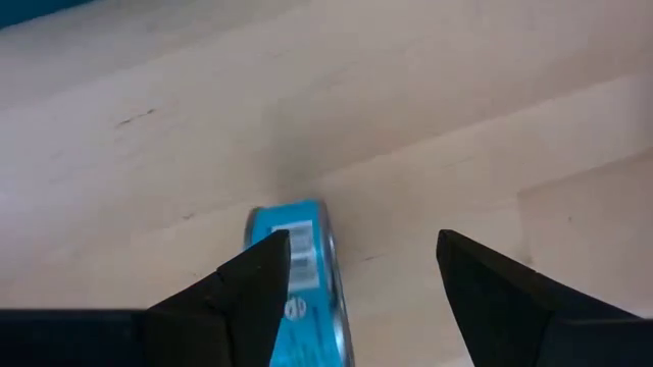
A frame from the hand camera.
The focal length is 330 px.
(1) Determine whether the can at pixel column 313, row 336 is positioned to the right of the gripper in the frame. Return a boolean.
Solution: False
